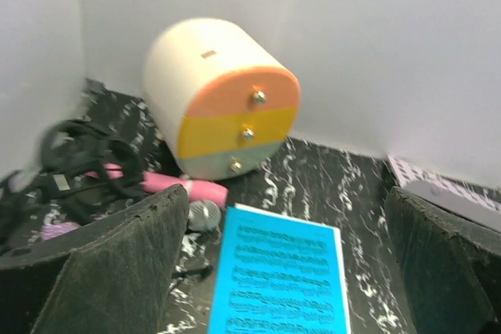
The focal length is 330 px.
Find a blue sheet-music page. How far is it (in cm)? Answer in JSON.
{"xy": [279, 295], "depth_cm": 51.0}
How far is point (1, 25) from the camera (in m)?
0.422
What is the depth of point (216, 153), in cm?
55.7
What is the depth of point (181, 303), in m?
0.454
